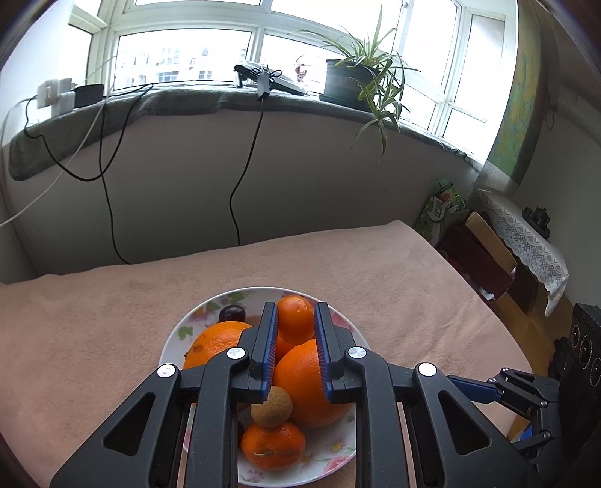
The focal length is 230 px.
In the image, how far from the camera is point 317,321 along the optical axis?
0.103m

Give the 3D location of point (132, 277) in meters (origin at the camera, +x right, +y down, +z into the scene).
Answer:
(-0.196, 0.034, 0.225)

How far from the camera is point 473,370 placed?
0.202 metres

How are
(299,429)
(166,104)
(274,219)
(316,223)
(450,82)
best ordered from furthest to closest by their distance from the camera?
(450,82)
(316,223)
(274,219)
(166,104)
(299,429)

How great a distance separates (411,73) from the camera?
1112 mm

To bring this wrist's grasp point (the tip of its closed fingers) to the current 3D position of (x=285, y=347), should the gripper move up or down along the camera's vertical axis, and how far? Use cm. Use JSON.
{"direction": "down", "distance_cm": 4.6}

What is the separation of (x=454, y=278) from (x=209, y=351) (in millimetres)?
402

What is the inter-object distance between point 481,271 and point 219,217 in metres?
0.838

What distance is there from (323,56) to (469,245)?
1.149m

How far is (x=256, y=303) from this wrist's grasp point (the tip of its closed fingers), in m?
0.093

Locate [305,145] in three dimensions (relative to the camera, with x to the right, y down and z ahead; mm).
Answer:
(17, -196, 403)

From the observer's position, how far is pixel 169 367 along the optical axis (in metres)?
0.066

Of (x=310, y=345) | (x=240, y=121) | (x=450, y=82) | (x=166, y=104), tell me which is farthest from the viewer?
(x=450, y=82)

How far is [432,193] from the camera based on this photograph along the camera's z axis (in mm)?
718

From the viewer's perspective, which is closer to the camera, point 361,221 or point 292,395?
point 292,395

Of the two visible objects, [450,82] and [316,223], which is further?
[450,82]

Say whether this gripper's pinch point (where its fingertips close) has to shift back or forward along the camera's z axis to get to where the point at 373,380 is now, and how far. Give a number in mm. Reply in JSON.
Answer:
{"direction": "back", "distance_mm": 67}

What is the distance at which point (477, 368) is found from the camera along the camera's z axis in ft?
0.672

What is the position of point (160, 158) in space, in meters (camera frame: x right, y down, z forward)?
(-0.211, -0.142, 0.294)

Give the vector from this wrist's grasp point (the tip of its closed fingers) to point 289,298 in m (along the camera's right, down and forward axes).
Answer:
(-0.004, -0.007, -0.004)

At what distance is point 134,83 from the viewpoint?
646mm

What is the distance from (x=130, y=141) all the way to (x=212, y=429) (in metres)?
0.372

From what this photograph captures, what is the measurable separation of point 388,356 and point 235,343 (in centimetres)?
17.3

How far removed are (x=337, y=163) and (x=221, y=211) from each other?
0.259m

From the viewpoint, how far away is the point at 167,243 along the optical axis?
38.8cm

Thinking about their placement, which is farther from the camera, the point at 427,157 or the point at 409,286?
the point at 427,157

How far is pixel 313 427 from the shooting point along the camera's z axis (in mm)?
129
